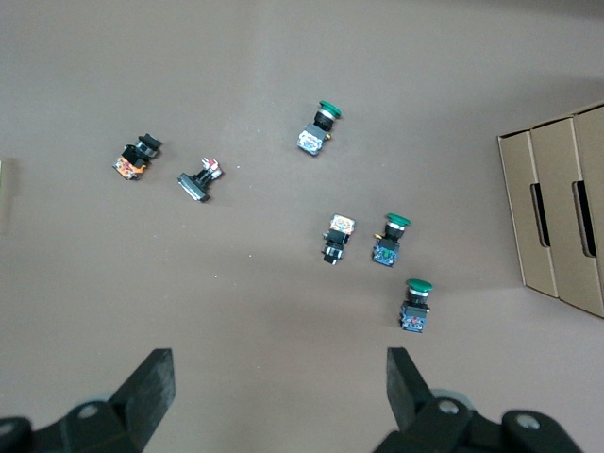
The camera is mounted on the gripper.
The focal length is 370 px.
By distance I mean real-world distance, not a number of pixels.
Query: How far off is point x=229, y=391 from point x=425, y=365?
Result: around 0.331m
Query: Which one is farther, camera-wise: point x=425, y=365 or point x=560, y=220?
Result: point x=425, y=365
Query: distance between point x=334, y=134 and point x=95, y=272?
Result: around 0.461m
